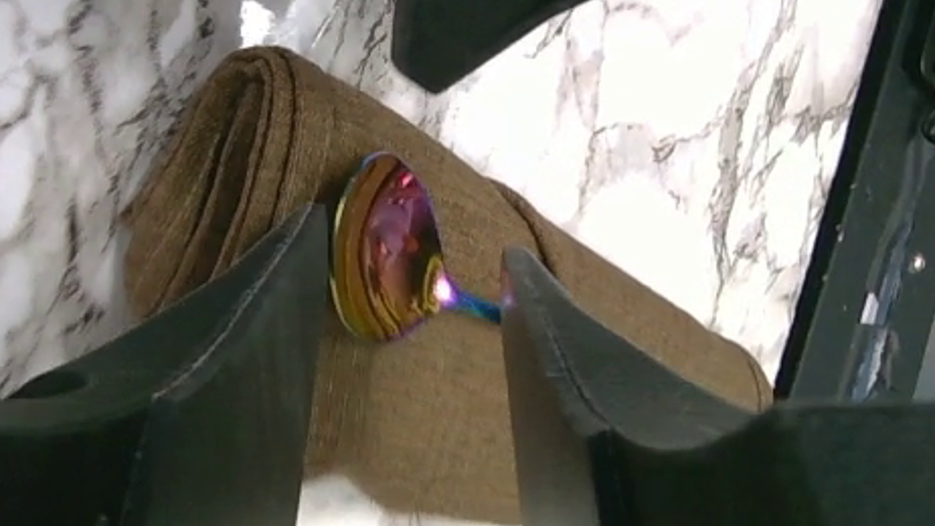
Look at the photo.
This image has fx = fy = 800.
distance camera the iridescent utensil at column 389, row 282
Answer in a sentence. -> From the lens, the iridescent utensil at column 389, row 282 is about 17.6 centimeters away.
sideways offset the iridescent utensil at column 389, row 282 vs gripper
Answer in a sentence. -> The lateral shift required before the jaws line up with the iridescent utensil at column 389, row 282 is 0.6 centimeters to the left.
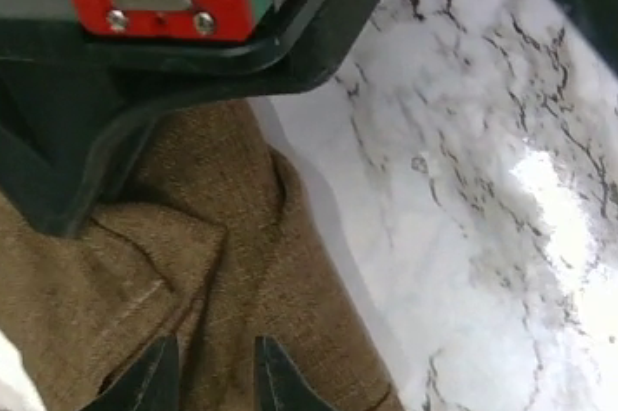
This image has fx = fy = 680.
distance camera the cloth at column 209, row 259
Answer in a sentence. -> From the lens, the cloth at column 209, row 259 is about 16.9 centimeters away.
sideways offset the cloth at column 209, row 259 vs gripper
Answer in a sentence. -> The lateral shift required before the jaws line up with the cloth at column 209, row 259 is 0.2 centimeters to the left.
